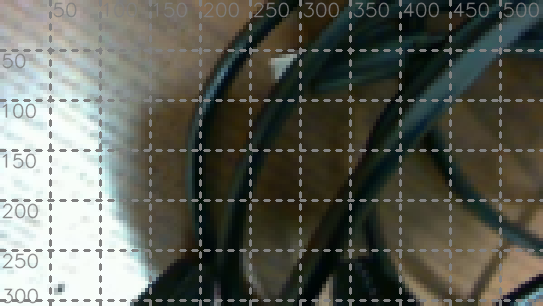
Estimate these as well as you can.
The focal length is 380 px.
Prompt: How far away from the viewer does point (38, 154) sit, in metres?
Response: 0.08m

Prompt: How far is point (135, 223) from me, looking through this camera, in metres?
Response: 0.09m

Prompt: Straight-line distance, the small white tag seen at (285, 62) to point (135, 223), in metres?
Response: 0.05m

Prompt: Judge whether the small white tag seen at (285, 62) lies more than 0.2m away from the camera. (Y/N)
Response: N

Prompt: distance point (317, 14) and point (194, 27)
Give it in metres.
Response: 0.03m

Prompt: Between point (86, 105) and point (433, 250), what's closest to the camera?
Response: Point (86, 105)

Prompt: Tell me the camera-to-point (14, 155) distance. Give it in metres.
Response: 0.08m

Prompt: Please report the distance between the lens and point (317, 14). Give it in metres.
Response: 0.08m

